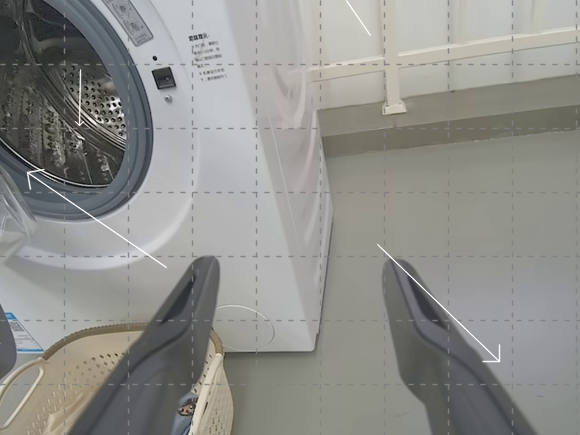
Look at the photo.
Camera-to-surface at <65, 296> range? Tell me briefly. The camera is 64.0 centimeters from the surface at <65, 296>.
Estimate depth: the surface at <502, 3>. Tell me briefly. Its depth is about 103.0 centimeters.
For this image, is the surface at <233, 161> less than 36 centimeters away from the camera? no
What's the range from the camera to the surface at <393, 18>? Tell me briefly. 105.8 centimeters or so.
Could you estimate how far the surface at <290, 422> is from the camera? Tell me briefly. The surface at <290, 422> sits about 56.4 centimeters away.
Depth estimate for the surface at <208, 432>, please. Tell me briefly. Approximately 46.1 centimeters.
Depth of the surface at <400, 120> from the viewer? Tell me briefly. Close to 116.0 centimeters.
